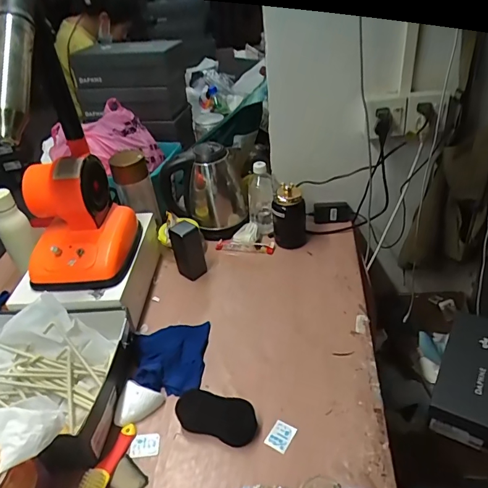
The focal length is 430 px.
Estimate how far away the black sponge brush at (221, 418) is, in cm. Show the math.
Edge pixels: (175, 407), (257, 427)
Actual size parallel to the image plane ~ 13.7 cm
Size in the image = sqrt((257 - 175)**2 + (427 - 407)**2) = 84 px
Distance = focal length * actual size / size in the image = 430 * 13.7 / 84 = 70.1 cm
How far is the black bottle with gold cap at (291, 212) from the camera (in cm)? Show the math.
Edge pixels: (287, 184), (290, 249)
Actual size parallel to the image plane ~ 15.5 cm
Size in the image = sqrt((290 - 287)**2 + (249 - 184)**2) = 65 px
Distance = focal length * actual size / size in the image = 430 * 15.5 / 65 = 102.5 cm
